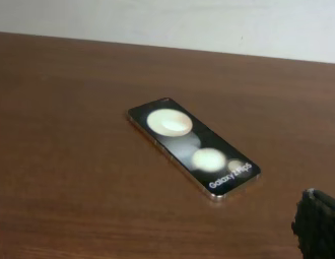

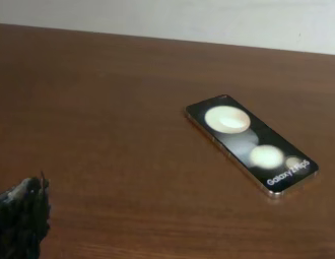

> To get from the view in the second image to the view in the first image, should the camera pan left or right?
right
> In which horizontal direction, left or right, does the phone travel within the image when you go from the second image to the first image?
left
